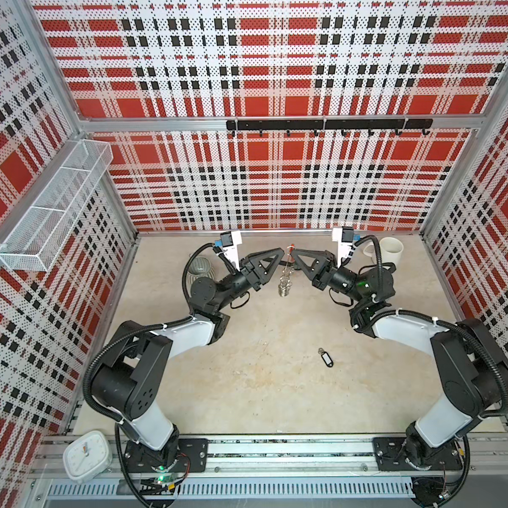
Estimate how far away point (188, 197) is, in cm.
117.5
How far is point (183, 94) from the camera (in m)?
0.876
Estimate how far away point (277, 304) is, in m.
1.039
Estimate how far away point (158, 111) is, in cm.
91.1
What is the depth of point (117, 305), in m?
1.045
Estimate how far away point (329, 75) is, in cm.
84.0
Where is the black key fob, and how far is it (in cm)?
(324, 355), 90.9 cm
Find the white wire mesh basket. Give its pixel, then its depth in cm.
(84, 169), 82.2 cm
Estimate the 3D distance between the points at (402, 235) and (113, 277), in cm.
114.3
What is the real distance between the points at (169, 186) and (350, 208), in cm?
69.4
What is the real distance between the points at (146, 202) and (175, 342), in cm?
79.5
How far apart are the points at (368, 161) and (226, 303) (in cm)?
70.7
